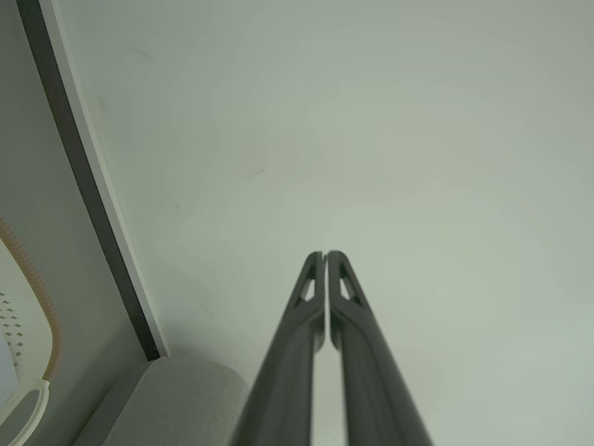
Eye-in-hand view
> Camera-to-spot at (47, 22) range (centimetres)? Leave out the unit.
53.6
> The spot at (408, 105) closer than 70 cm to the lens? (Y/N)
Y
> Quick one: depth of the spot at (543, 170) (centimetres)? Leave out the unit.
56.3
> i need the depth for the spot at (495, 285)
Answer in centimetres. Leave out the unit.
68.9
